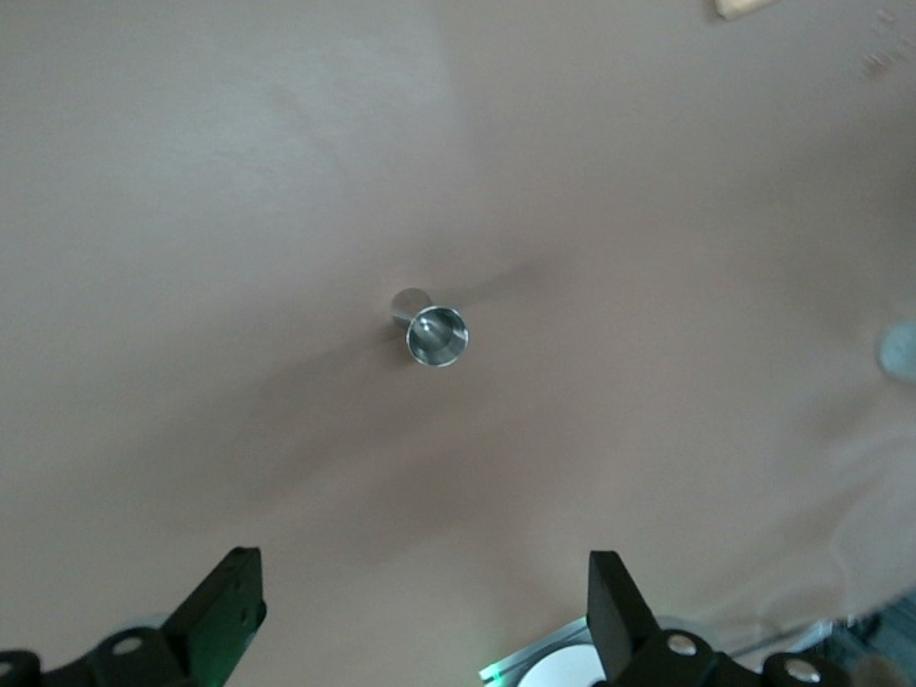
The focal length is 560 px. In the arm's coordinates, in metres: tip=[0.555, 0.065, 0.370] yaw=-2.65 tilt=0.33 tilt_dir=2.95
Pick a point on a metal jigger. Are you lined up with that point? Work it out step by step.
Metal jigger: at (437, 332)
Spot straight below the gripper: (346, 305)
Gap right in the picture ≈ 0.064 m
Gap up in the picture ≈ -0.007 m
Picture right, in the arm's axes = (cos(yaw), sin(yaw)) = (cos(-2.65), sin(-2.65)) = (-0.882, -0.472)
Picture up, in the arm's axes = (-sin(yaw), cos(yaw)) = (0.472, -0.882)
Move = gap right · picture right + gap up · picture up = 0.064 · (-0.882, -0.472) + (-0.007) · (0.472, -0.882) = (-0.060, -0.024) m
New position = tip + move = (0.555, 0.065) + (-0.060, -0.024) = (0.495, 0.041) m
Length of the move = √((-0.060)² + (-0.024)²) = 0.065 m
Lined up (within 0.02 m)? 0.065 ≥ 0.02, so no
